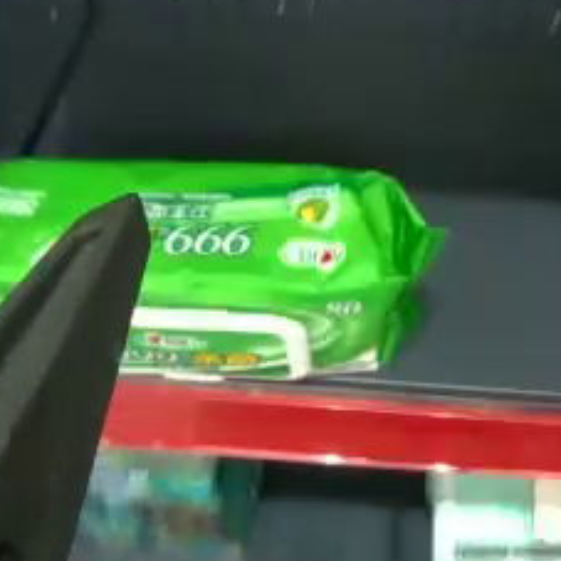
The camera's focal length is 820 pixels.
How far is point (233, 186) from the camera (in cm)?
35.8
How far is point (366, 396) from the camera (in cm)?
40.5
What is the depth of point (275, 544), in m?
0.748
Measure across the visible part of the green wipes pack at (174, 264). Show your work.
True size ≈ 9.7 cm
Endpoints: (171, 374), (177, 161)
Apparent size = sqrt((177 - 171)^2 + (374 - 161)^2) = 213 px
